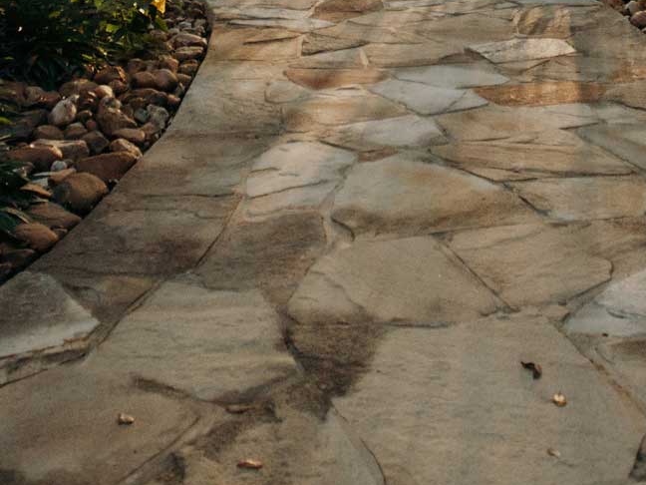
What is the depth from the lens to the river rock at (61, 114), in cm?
444.9
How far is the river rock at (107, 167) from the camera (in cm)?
401.2
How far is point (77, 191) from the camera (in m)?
3.76
